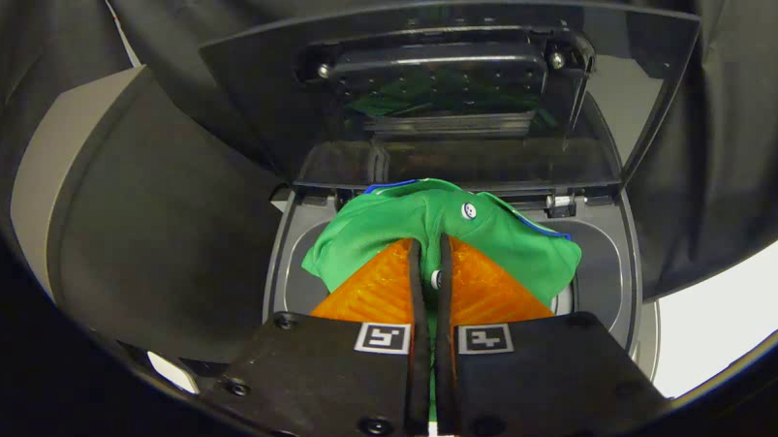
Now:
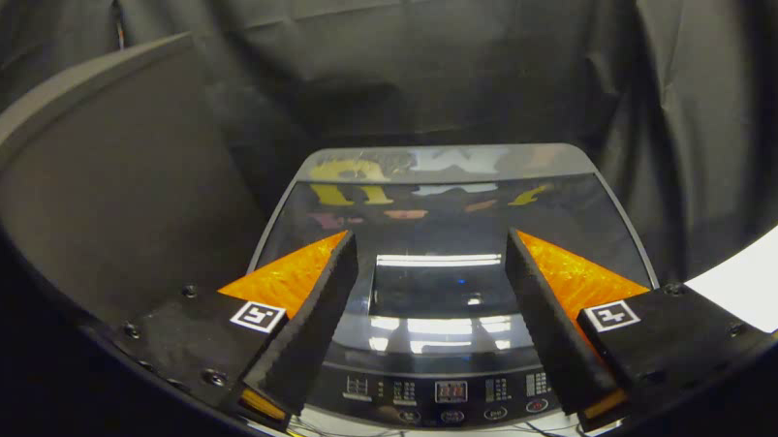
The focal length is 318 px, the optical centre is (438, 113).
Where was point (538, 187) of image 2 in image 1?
moved
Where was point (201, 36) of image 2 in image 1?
[194, 0]
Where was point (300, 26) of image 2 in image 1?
out of view
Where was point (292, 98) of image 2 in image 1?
[301, 50]
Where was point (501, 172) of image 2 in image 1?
moved
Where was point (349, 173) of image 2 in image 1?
moved
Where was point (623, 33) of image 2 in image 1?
out of view
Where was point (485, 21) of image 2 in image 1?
out of view
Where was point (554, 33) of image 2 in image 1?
out of view
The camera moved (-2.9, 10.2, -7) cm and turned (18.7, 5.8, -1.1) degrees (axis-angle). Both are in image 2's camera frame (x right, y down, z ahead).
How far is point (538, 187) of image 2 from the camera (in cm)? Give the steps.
In image 1: it moved, so can't triangulate
Depth by eye: about 33.7 cm
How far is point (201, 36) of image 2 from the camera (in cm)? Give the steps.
In image 1: (194, 0)
Lens distortion: too large to triangulate
Depth by eye: about 70.1 cm
